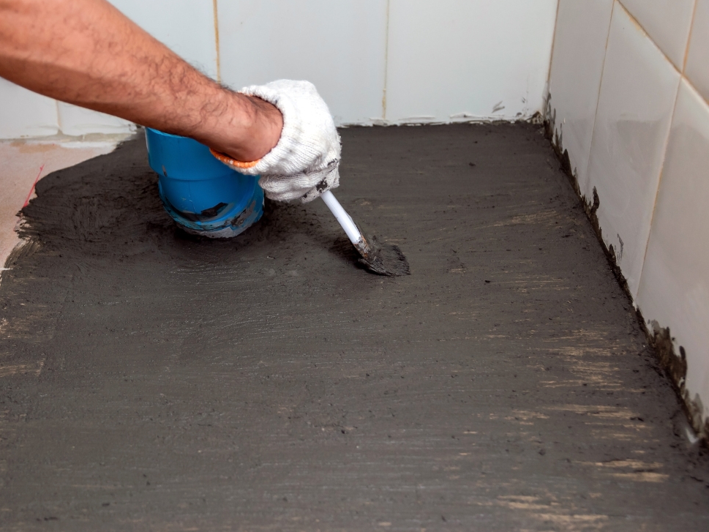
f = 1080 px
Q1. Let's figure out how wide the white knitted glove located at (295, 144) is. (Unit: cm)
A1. About 10.6 centimeters across.

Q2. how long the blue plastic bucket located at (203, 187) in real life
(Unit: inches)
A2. Around 4.8 inches long.

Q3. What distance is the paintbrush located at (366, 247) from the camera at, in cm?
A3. Around 97.0 centimeters.

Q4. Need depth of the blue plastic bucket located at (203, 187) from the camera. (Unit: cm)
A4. Its depth is about 96.8 centimeters.

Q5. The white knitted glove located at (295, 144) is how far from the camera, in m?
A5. Close to 0.879 meters.

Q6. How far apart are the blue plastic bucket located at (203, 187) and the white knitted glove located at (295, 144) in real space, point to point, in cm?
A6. Best guess: 12.4 centimeters.

